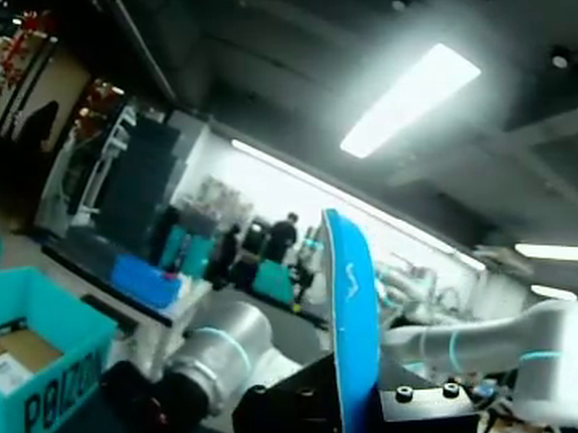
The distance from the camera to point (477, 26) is 1.84m.
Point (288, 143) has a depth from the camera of 4.72m.
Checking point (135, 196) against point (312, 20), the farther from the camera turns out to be point (312, 20).
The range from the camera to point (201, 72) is 4.42m.
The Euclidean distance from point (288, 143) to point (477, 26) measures 3.16m.
